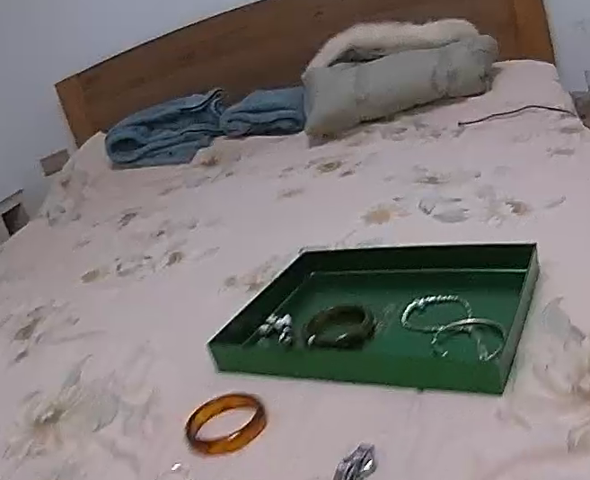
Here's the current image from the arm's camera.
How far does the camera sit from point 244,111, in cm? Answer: Around 171.1 cm.
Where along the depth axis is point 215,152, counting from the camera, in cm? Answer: Depth: 171.6 cm.
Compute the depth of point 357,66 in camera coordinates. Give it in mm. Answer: I'd estimate 1497 mm.
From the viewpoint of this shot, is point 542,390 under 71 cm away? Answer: Yes.
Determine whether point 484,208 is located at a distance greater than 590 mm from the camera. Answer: Yes.
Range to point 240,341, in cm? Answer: The camera is 60.2 cm from point 240,341.
